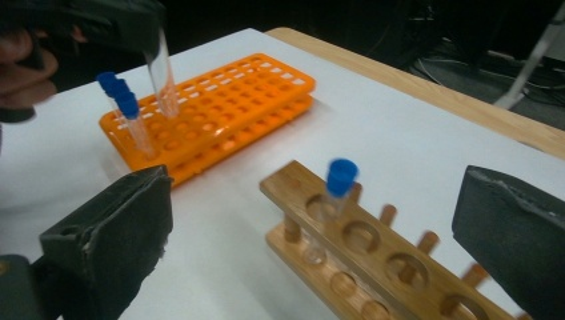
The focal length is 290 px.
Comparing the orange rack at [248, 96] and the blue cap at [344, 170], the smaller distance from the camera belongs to the blue cap.
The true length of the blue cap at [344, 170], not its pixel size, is 20mm.
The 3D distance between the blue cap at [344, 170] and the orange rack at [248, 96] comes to 236mm.
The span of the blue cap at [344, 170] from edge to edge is 14mm.
